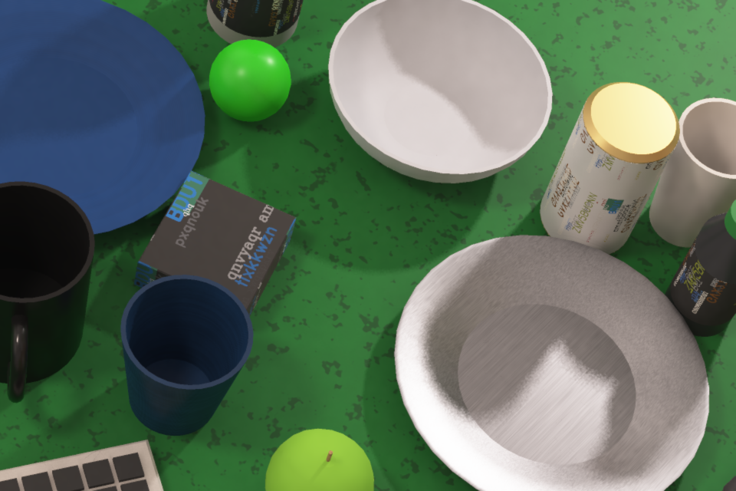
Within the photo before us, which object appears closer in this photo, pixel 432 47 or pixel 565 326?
pixel 565 326

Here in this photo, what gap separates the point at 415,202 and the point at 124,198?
0.20 m

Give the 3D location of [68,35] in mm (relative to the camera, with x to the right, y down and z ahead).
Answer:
(-210, -147, 1468)

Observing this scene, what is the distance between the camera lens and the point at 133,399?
4.277 feet

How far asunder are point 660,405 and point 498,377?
110mm

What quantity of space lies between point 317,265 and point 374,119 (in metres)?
0.13

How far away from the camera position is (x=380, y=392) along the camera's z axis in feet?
4.49

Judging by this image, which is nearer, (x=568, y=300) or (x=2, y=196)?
(x=2, y=196)

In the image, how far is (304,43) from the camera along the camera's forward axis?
1.52 m

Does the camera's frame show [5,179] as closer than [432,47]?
Yes

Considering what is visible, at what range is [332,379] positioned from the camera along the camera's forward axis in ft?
4.48

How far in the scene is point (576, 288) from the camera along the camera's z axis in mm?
1430

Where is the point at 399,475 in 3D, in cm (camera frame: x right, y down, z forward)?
(2.0, 14.7, 133.7)

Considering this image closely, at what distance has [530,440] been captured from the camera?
1364 millimetres

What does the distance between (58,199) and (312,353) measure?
20.2 centimetres

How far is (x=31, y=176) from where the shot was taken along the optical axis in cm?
140.5

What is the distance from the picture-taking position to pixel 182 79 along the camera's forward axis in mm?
1453
